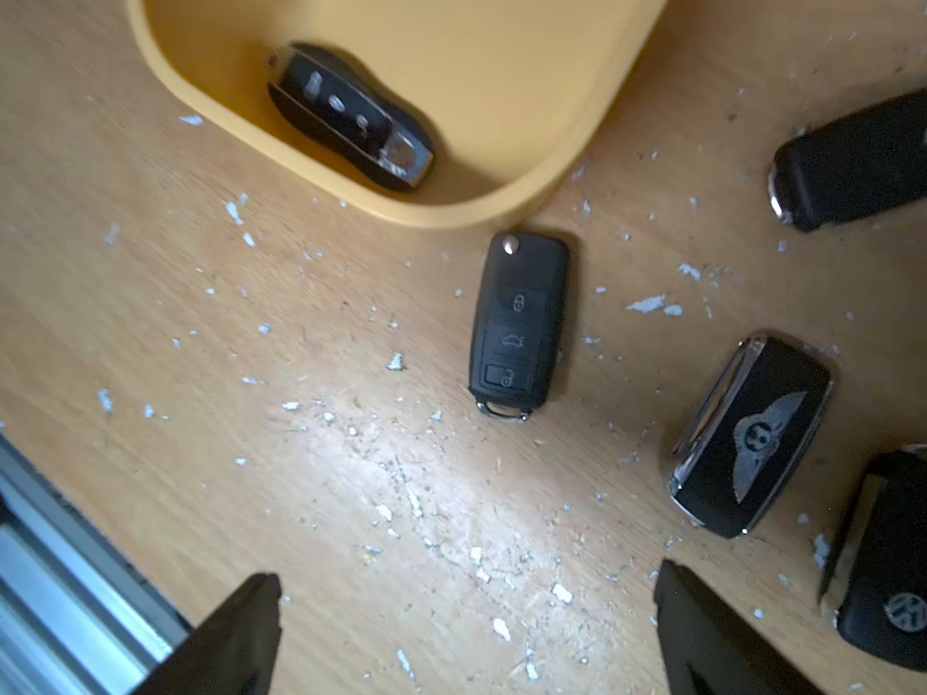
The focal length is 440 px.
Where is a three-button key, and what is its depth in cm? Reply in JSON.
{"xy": [518, 327], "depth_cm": 16.9}
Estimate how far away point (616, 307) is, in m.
0.179
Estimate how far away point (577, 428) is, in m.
0.181
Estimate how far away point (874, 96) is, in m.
0.164
